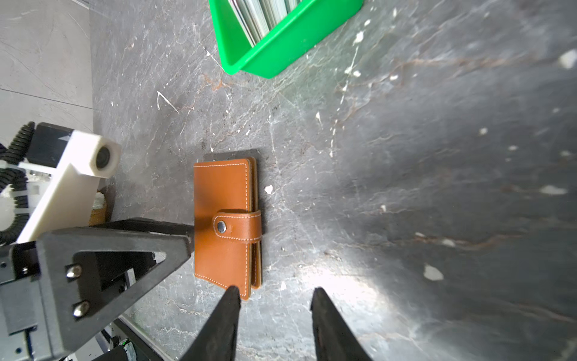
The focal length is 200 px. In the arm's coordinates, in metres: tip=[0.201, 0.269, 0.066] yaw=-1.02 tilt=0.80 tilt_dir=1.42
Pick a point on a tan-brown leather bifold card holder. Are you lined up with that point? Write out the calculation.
Tan-brown leather bifold card holder: pixel (227, 213)
Spot straight below the gripper: (323, 260)
Offset right in the picture ≈ -0.071 m
Offset up in the picture ≈ 0.027 m
Picture right, in the arm's axes = (cos(yaw), sin(yaw)) = (cos(-1.02), sin(-1.02)) = (0.523, -0.852)
Picture up, in the arm's axes = (-sin(yaw), cos(yaw)) = (0.852, 0.523)
Move = offset right × picture right + offset up × picture up = -0.071 × (0.523, -0.852) + 0.027 × (0.852, 0.523) = (-0.014, 0.075) m
Goal = tip + move = (0.201, 0.269) + (-0.014, 0.075) = (0.187, 0.344) m
Length of the move = √((-0.014)² + 0.075²) = 0.076 m
Lined up (within 0.02 m)? 0.076 ≥ 0.02, so no
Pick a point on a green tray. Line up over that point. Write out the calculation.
Green tray: pixel (317, 16)
Spot straight below the gripper: (323, 260)
Offset right in the picture ≈ 0.008 m (measured in the arm's xy plane; from this camera angle, the point appears left of the landing spot)
Offset up in the picture ≈ 0.138 m
Picture right, in the arm's axes = (cos(yaw), sin(yaw)) = (cos(-1.02), sin(-1.02)) = (0.523, -0.852)
Picture up, in the arm's axes = (-sin(yaw), cos(yaw)) = (0.852, 0.523)
Move = offset right × picture right + offset up × picture up = 0.008 × (0.523, -0.852) + 0.138 × (0.852, 0.523) = (0.122, 0.065) m
Goal = tip + move = (0.201, 0.269) + (0.122, 0.065) = (0.323, 0.334) m
Length of the move = √(0.122² + 0.065²) = 0.138 m
Already lined up (within 0.02 m)? 0.138 ≥ 0.02, so no
